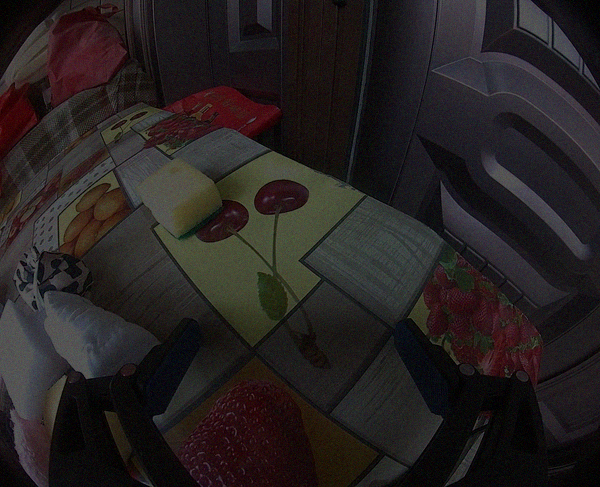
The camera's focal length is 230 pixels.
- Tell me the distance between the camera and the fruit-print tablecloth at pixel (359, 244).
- 14.0 centimeters
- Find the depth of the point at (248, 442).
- 7.7 centimeters
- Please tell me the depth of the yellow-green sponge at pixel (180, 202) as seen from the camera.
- 12.7 centimeters
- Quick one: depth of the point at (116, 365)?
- 7.4 centimeters
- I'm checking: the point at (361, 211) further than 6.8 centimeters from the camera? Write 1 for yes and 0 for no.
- 1
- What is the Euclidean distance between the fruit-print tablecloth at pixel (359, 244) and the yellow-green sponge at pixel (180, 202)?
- 11.4 centimeters
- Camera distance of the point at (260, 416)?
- 8.6 centimeters
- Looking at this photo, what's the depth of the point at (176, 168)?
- 14.4 centimeters
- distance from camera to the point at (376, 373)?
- 9.9 centimeters
